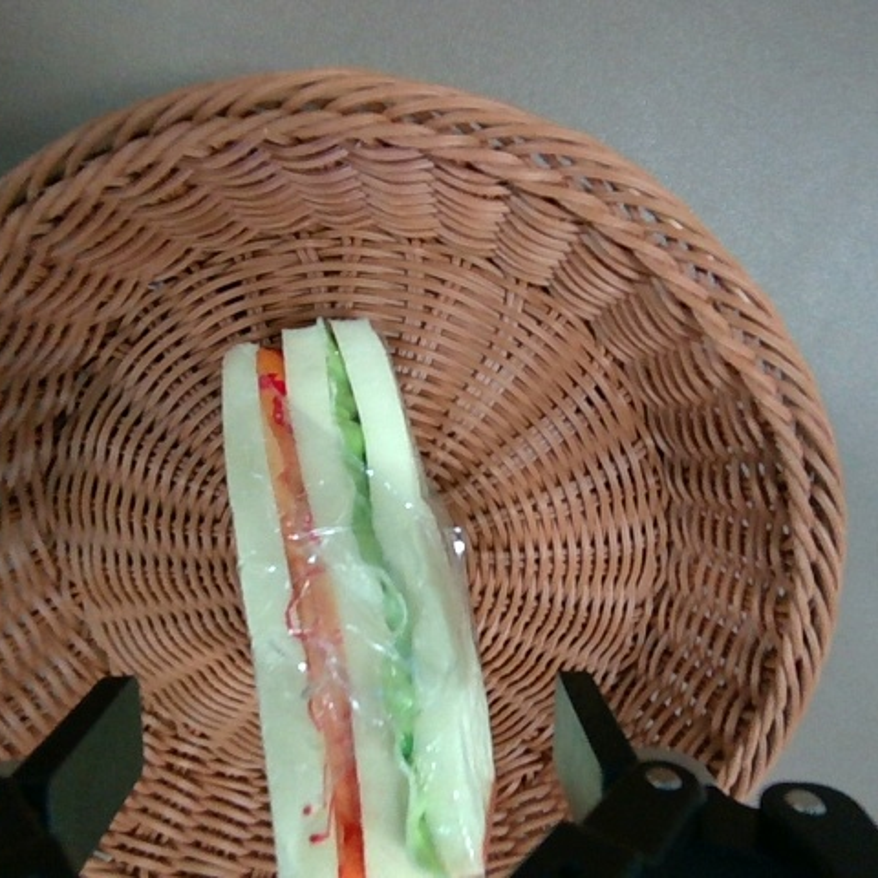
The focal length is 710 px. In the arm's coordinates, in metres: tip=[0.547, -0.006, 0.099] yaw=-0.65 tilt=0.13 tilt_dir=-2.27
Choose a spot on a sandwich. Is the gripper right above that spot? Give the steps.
Sandwich: at (346, 622)
Going straight down, the gripper lands at: (393, 675)
Error right in the image ≈ -0.011 m
Error up in the image ≈ 0.010 m
Image right, in the arm's axes = (cos(yaw), sin(yaw)) = (cos(-0.65), sin(-0.65)) = (0.796, -0.605)
Image up, in the arm's axes = (-sin(yaw), cos(yaw)) = (0.605, 0.796)
Move = error right · image right + error up · image up = -0.011 · (0.796, -0.605) + 0.010 · (0.605, 0.796) = (-0.003, 0.015) m
Goal = tip + move = (0.547, -0.006) + (-0.003, 0.015) = (0.544, 0.009) m
Distance to move = √((-0.003)² + 0.015²) = 0.015 m
Lined up (within 0.02 m)? 0.015 < 0.02, so yes
